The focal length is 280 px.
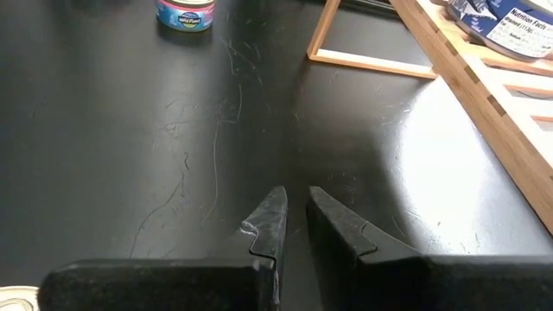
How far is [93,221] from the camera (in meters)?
0.22

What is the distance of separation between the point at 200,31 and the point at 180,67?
0.286 ft

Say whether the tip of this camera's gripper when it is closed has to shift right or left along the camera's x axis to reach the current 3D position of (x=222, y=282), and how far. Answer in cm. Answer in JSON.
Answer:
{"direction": "left", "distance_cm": 1.7}

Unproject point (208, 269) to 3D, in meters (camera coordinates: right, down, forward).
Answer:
(-0.008, 0.015, 0.036)

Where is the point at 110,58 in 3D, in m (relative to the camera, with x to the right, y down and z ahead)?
(-0.194, -0.113, 0.328)

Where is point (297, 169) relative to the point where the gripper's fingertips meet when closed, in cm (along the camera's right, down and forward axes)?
(1.4, -0.1, 19.7)

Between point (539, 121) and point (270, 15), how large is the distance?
426mm

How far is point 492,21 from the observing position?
19.4 cm

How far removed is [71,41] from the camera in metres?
0.33

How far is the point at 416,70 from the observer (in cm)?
49.1

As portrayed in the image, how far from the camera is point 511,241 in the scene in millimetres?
325

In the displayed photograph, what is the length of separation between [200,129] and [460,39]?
9.57 inches

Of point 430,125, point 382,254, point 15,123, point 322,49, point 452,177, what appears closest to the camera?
point 382,254

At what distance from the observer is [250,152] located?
0.30m

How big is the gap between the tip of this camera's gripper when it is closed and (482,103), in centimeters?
13.8

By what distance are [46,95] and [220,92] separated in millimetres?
175

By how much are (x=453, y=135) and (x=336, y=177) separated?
0.23 m

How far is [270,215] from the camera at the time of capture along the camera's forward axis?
0.08m

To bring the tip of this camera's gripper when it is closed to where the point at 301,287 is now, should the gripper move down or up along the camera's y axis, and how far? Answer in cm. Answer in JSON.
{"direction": "down", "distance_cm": 9.3}

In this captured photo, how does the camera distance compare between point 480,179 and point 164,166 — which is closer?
point 164,166

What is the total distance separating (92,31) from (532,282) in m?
0.44

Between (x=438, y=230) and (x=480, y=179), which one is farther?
(x=480, y=179)

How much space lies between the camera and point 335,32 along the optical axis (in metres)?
0.51

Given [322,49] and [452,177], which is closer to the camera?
[452,177]

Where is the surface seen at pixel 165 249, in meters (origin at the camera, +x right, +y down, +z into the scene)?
(-0.088, 0.076, 0.225)

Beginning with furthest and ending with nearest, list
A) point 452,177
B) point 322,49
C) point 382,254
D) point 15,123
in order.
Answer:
point 322,49, point 452,177, point 15,123, point 382,254

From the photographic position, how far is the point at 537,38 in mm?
186
